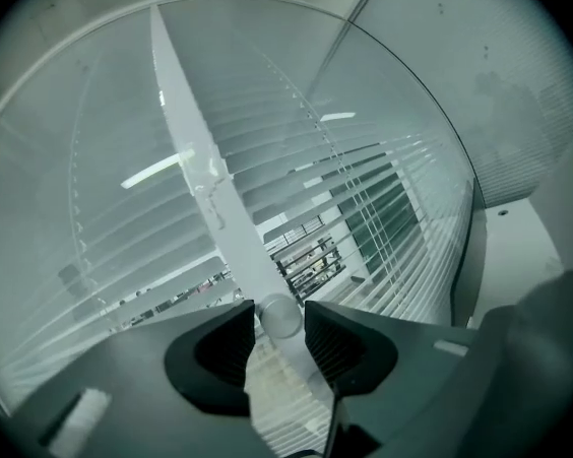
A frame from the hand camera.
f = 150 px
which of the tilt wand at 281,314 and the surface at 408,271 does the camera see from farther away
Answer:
The surface at 408,271
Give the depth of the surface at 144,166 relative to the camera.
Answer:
5.2 inches
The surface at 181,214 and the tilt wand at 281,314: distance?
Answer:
5.3 inches
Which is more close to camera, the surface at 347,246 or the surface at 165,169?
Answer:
The surface at 165,169
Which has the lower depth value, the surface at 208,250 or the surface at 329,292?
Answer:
The surface at 208,250
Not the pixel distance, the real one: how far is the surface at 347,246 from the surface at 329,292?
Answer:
2.7 inches
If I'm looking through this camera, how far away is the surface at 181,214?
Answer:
5.4 inches
